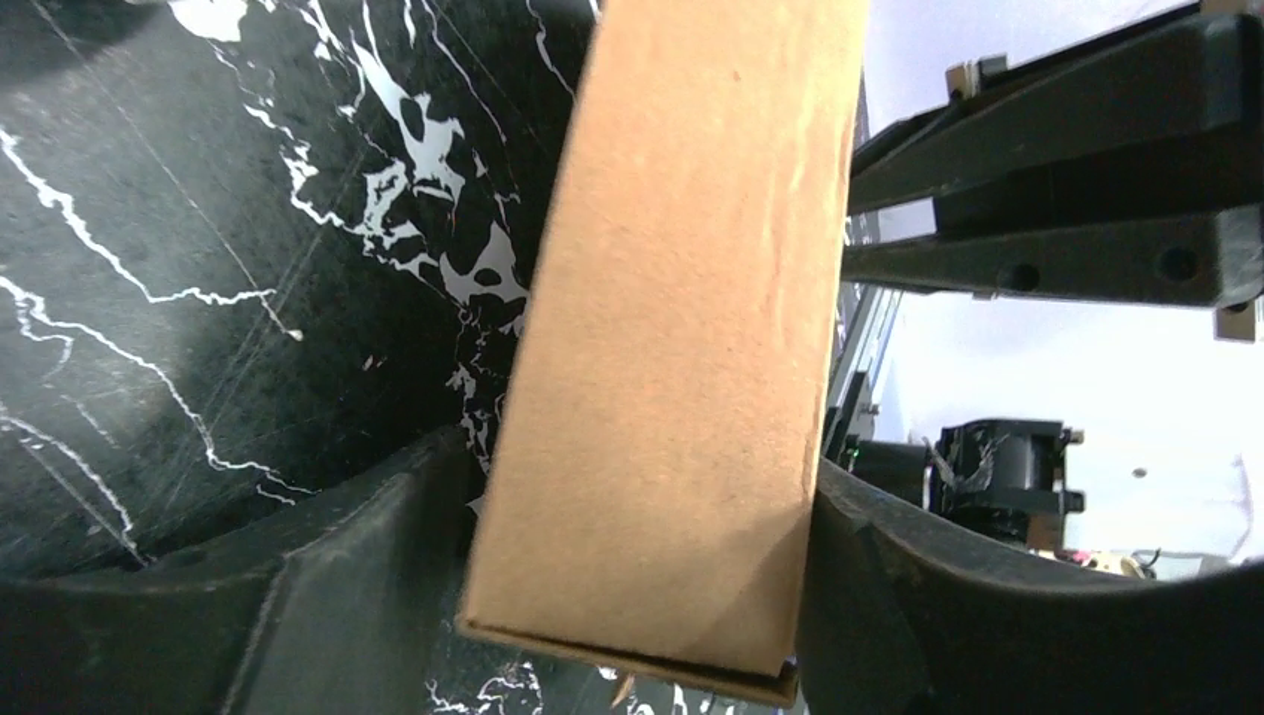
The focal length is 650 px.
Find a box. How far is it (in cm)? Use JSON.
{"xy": [638, 557], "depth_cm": 10.0}
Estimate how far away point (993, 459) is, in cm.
42.3
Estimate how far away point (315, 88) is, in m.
0.13
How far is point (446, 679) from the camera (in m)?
0.16
